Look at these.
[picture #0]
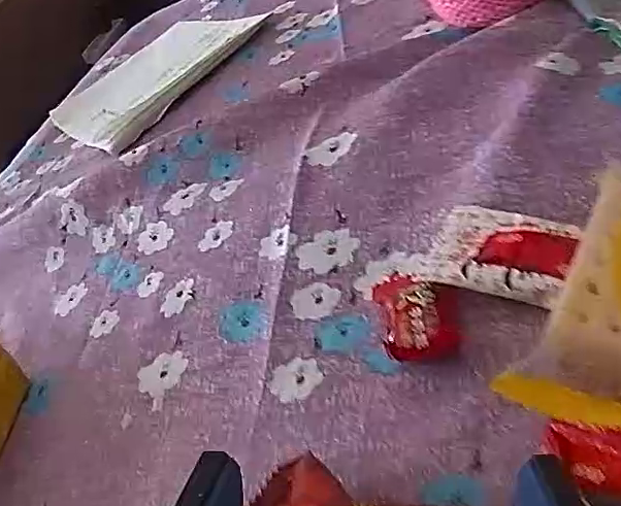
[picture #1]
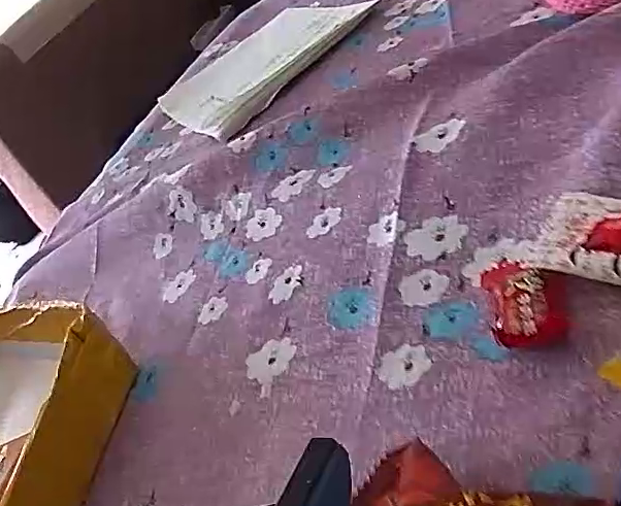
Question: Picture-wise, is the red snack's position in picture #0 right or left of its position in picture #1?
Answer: left

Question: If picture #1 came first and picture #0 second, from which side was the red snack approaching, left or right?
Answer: right

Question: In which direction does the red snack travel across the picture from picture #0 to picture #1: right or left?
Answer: right

